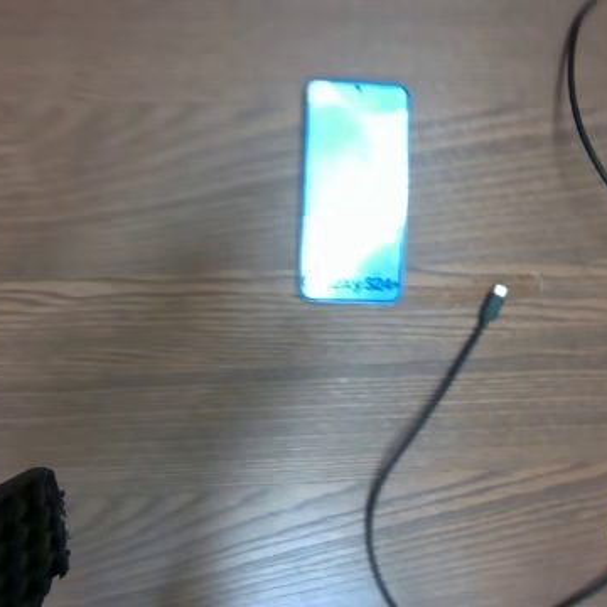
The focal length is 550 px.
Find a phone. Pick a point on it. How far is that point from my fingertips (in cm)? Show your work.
Where the fingertips would meet: pixel (322, 498), depth ≈ 9.5 cm
Phone: pixel (354, 204), depth ≈ 39.8 cm
Forward = object depth - fingertip depth = 39.8 - 9.5 = 30.3 cm
Right of the fingertips ≈ 2.0 cm
Down from the fingertips ≈ -10.6 cm
Distance = √(forward² + right² + down²) = √(30.3² + 2.0² + (-10.6)²) = 32.2 cm
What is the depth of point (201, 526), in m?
0.41
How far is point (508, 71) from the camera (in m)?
0.41
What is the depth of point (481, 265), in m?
0.42
